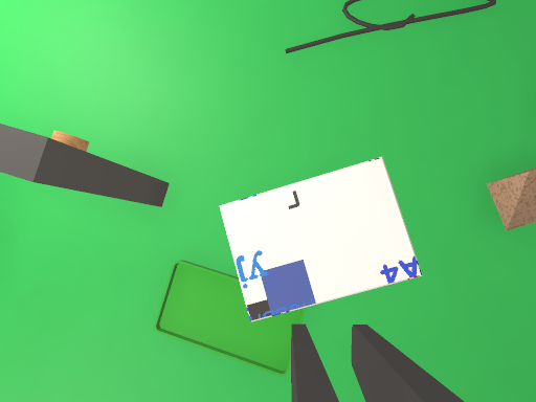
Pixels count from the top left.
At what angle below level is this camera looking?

81 degrees.

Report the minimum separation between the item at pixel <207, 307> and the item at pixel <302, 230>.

0.4 cm.

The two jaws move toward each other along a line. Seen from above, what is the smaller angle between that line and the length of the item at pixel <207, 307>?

16 degrees.

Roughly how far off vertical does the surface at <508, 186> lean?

0 degrees.

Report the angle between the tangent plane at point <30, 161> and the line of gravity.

90 degrees.

